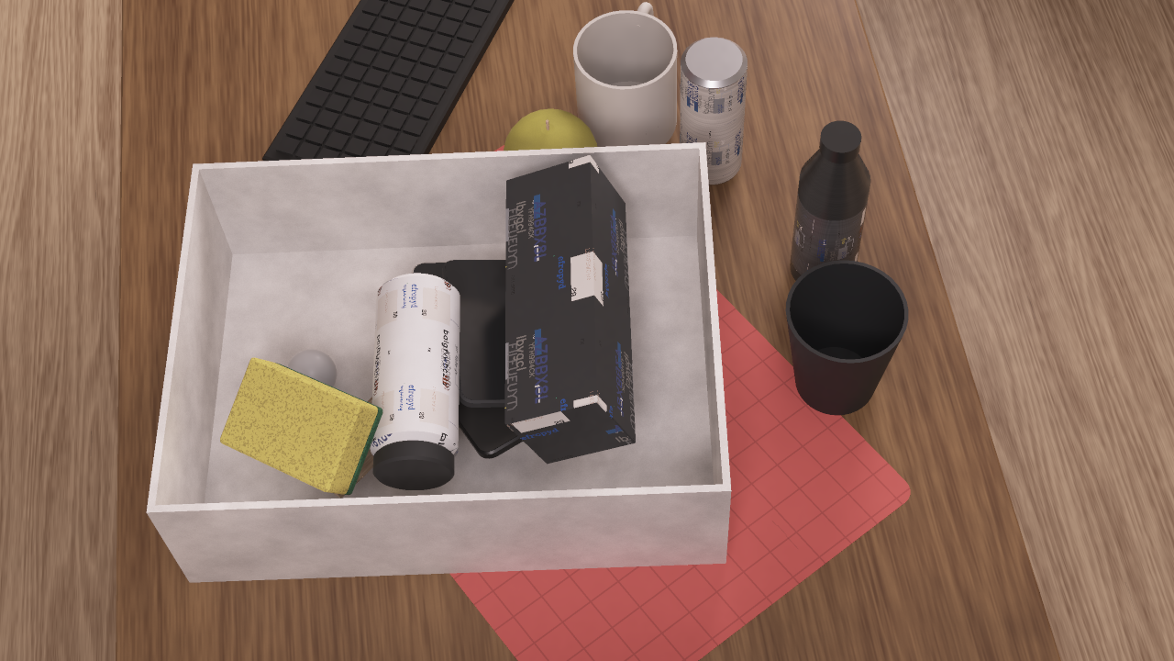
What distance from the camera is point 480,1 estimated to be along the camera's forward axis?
1.508 m

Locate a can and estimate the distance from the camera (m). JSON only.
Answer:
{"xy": [714, 103], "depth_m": 1.312}

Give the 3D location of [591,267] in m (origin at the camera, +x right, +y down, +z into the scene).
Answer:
(0.003, -0.045, 1.185)

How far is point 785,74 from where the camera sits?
1469 millimetres

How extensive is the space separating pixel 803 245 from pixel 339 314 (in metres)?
0.380

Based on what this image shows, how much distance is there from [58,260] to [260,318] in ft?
3.139

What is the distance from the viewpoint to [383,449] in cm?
117.2

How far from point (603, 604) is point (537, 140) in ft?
1.262

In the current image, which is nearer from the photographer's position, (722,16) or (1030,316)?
(722,16)

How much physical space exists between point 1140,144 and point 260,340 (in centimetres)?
136.7

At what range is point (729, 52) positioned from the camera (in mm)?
1310

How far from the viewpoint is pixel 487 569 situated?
1224 millimetres

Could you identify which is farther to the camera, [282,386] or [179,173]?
[179,173]

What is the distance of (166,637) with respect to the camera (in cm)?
121.1

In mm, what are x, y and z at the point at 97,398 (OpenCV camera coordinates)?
(-617, 86, 2083)

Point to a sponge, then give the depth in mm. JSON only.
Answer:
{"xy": [301, 426], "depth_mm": 1171}

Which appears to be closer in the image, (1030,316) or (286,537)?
(286,537)

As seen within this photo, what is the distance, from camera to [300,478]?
3.821ft

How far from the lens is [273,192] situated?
4.313ft
